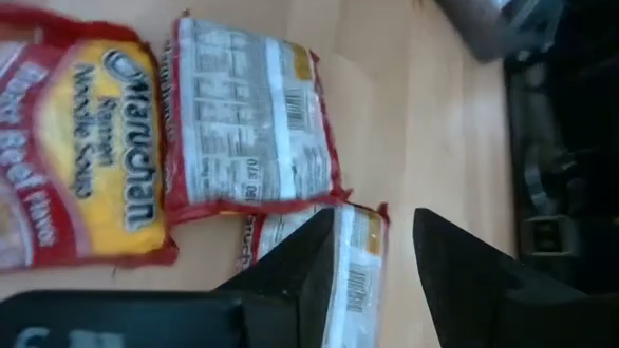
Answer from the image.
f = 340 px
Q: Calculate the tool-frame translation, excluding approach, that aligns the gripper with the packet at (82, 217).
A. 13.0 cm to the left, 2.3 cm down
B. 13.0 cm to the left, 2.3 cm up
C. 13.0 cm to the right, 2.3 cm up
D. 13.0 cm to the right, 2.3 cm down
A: A. 13.0 cm to the left, 2.3 cm down
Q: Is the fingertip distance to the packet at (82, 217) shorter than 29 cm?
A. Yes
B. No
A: A. Yes
